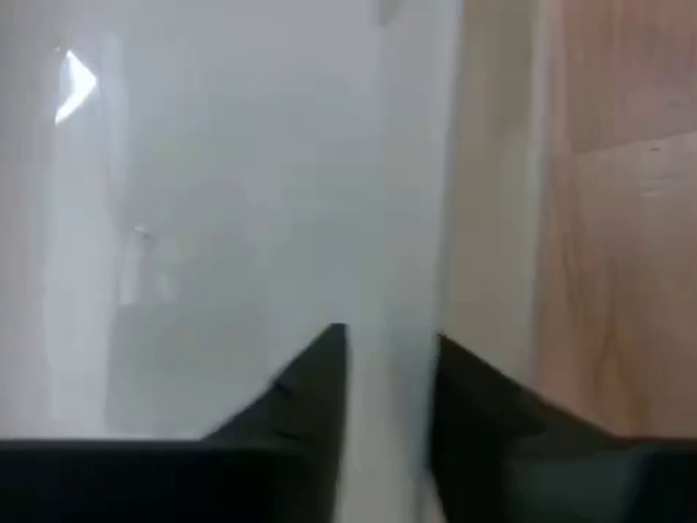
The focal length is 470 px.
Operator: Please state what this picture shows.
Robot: The picture shows a blurry close view of a glossy, pale grey-white surface alongside a wood-grain surface, with dark gripper fingers at the lower edge.
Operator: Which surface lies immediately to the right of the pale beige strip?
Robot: The light brown wood-grain surface lies immediately to the right of the strip.
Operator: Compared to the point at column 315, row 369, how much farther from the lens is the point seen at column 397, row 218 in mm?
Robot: about 74 millimetres
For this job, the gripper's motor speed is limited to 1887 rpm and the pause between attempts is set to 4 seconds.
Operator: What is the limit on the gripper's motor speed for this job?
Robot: The gripper's motor speed is limited to 1887 rpm.
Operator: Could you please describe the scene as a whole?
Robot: A smooth, shiny, greyish-white surface fills much of the view and carries a bright reflection near the upper left. A pale beige strip separates it from a light brown wood-grain surface on the right. Two dark gripper fingers reach in from the bottom, and the image is somewhat blurred.
